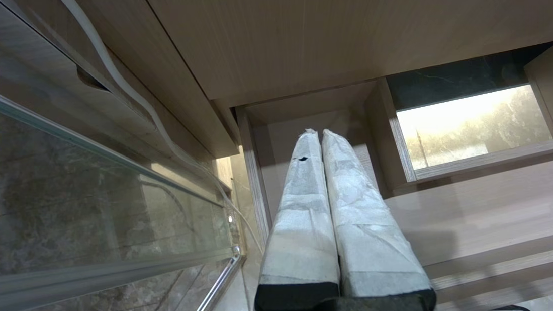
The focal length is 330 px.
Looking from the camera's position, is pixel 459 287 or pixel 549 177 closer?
pixel 459 287

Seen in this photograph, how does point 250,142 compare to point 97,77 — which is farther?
point 250,142

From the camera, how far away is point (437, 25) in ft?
1.34

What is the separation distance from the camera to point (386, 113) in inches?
22.97

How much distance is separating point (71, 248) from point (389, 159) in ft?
1.71

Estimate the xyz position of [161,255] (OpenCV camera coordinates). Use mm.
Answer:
(-140, 122, 399)

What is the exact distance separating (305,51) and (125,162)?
247 millimetres

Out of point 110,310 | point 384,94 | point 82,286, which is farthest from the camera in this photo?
point 110,310

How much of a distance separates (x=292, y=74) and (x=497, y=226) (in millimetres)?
533

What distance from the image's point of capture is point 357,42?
0.41m

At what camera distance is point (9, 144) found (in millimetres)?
225

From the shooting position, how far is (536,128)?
0.71 metres

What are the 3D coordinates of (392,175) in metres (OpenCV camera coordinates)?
(0.221, 0.039, 0.613)

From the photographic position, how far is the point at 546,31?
49.4 cm

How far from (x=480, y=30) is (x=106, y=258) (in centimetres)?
52.8

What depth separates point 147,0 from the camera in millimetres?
266

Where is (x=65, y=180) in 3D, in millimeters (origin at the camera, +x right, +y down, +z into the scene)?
(-170, 21, 268)

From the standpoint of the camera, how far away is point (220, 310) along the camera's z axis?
32.63 inches

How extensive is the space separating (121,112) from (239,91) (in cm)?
16.9

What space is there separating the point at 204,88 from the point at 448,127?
1.855 feet

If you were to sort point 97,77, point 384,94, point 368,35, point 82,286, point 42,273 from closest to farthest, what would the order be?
point 42,273 < point 82,286 < point 97,77 < point 368,35 < point 384,94

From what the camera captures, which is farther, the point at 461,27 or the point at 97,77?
the point at 461,27

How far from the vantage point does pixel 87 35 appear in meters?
0.27
